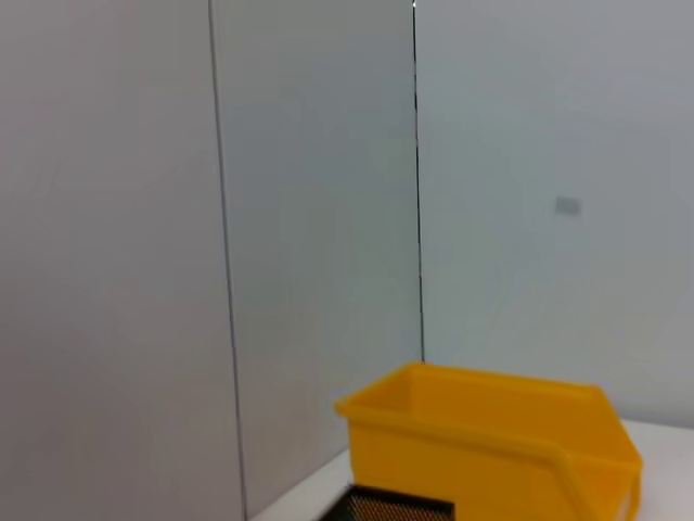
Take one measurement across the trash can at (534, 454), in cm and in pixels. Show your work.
Physical size ≈ 24.5 cm
Endpoints: (348, 430), (642, 468)
Size in the image = √((642 − 348)² + (468 − 430)²) = 296 px
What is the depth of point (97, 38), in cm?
46.3
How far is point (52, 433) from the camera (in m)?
0.444
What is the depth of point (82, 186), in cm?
45.8
